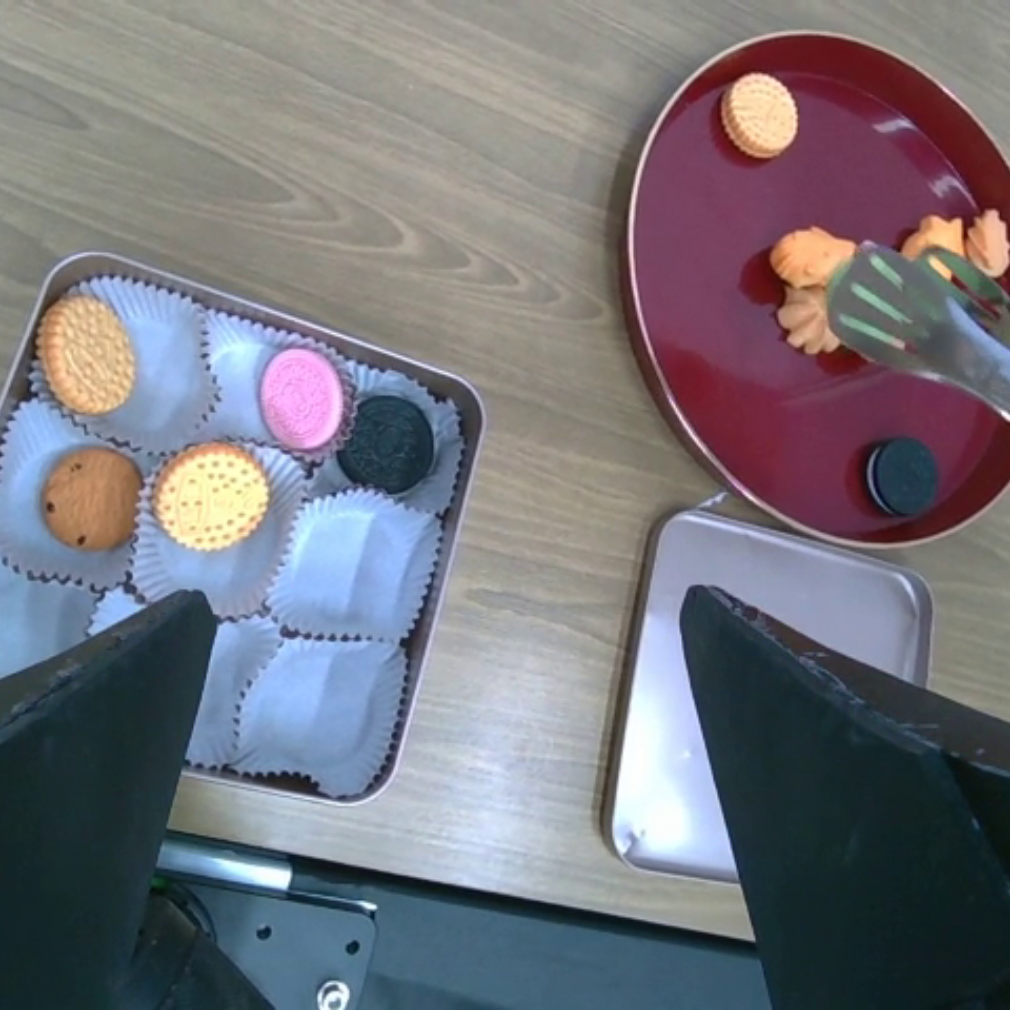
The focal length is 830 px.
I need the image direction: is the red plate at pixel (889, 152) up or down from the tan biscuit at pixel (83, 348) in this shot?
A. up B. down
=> A
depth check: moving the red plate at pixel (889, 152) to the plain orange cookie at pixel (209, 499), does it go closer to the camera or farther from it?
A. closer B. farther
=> A
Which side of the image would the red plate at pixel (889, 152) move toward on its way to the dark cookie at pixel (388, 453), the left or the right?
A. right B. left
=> B
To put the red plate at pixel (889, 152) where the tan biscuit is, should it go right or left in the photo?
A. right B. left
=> B
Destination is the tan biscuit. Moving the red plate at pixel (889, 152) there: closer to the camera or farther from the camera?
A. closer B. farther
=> A
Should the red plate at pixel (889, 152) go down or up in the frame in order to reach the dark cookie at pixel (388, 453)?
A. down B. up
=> A
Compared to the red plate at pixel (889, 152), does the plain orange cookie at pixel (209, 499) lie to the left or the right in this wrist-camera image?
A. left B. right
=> A
